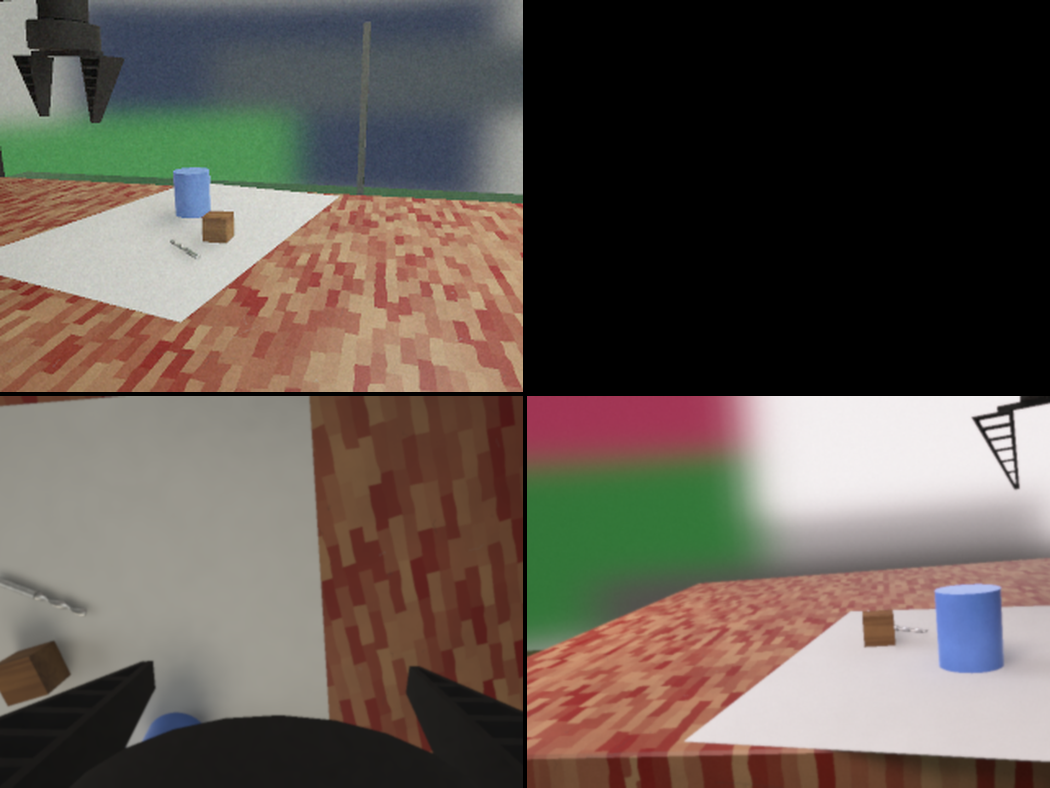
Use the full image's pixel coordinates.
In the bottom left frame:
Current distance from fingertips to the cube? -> 20.2 cm
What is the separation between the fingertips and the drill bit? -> 21.3 cm
